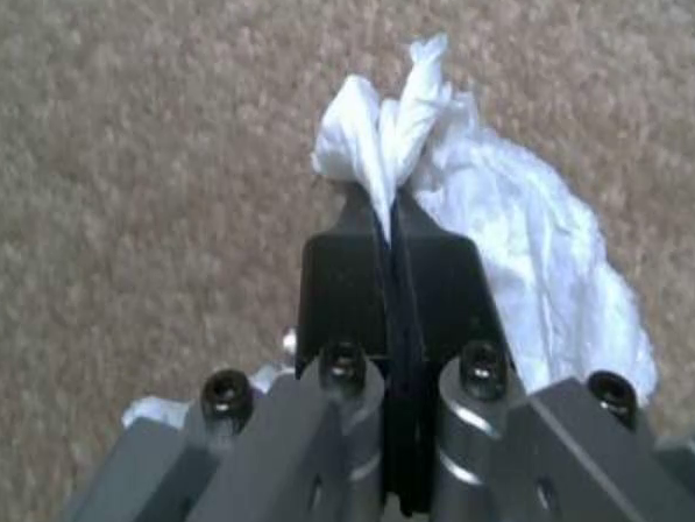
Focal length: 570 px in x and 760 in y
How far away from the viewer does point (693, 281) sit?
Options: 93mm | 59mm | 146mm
146mm
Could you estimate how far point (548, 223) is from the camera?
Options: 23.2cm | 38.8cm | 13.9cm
13.9cm
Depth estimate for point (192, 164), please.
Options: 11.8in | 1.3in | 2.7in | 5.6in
5.6in
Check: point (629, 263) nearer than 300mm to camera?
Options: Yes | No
Yes
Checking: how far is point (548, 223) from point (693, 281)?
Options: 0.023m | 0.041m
0.041m
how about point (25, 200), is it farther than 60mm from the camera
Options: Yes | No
Yes
